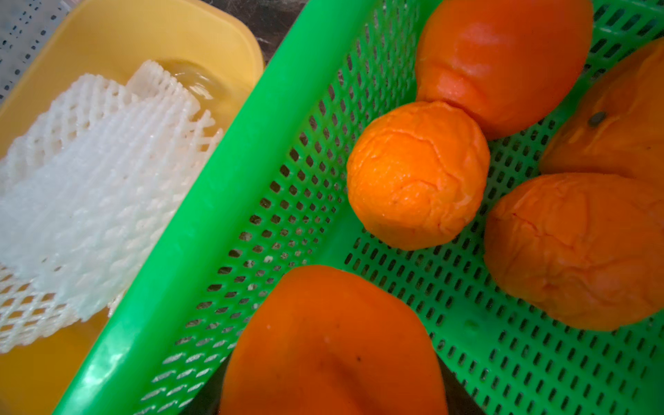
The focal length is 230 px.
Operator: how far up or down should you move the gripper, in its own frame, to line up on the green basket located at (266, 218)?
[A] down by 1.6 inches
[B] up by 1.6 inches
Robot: [B] up by 1.6 inches
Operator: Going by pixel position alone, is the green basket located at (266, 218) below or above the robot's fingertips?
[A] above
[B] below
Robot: [A] above
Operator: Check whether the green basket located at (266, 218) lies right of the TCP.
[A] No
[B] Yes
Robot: [A] No
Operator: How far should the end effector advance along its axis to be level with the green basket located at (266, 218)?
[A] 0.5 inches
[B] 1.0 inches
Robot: [B] 1.0 inches
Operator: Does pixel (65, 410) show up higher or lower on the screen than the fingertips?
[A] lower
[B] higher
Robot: [A] lower
